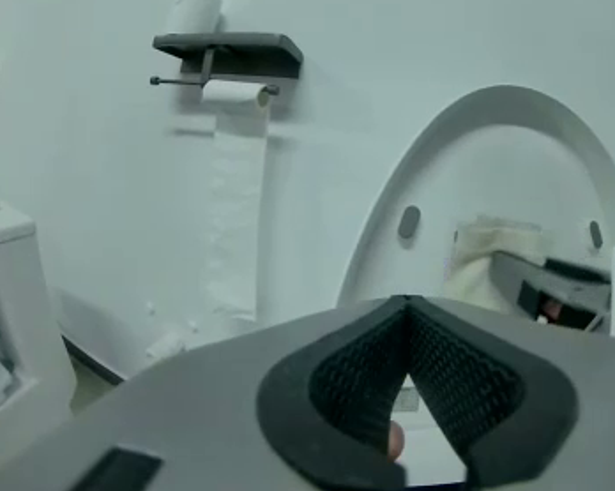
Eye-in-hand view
Check whether the distance from the camera to the spot at <419, 410> is below 67 centimetres.
Answer:
yes
What depth would a depth sensor at the camera report for the spot at <456, 403>?
Answer:
Approximately 7.9 centimetres.
Camera-to-spot at <336, 269> range?
Answer:
Depth: 52.5 centimetres.
Tell me how far into the scene the spot at <504, 230> sits, measured from the camera.
Answer:
It's 17.5 centimetres away.
The spot at <447, 255> — depth?
Answer:
It's roughly 28.3 centimetres from the lens.
Checking: how far is the spot at <336, 16> from my camera right now?
Answer:
I'd estimate 37.6 centimetres.
What's the camera's distance to the spot at <242, 290>?
Answer:
53.6 centimetres.
